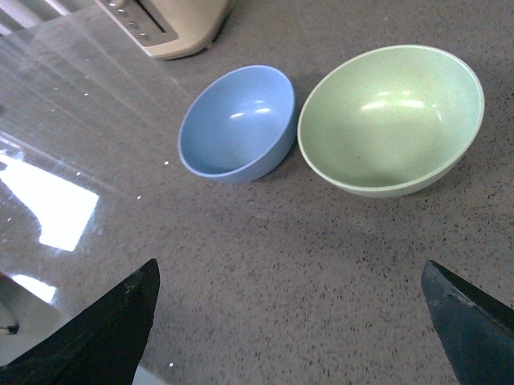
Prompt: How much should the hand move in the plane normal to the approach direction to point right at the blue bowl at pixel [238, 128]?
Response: Left by 0.031 meters, then down by 0.048 meters.

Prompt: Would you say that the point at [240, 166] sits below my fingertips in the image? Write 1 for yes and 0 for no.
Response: 0.

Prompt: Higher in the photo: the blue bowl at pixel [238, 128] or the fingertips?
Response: The blue bowl at pixel [238, 128].

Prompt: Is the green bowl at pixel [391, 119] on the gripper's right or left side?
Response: Right.

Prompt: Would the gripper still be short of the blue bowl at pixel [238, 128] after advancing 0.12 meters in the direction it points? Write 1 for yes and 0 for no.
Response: 1

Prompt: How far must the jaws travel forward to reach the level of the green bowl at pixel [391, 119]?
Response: 0.205 meters.

